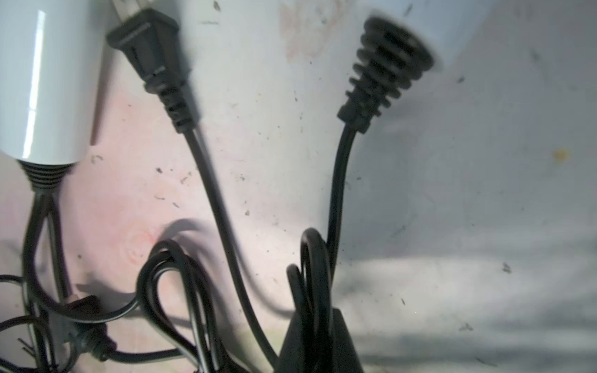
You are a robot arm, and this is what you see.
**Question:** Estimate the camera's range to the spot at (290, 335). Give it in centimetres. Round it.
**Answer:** Around 8 centimetres.

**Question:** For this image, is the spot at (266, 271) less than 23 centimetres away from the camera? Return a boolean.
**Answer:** True

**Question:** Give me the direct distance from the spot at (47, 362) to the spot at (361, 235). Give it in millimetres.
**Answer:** Around 253 millimetres.

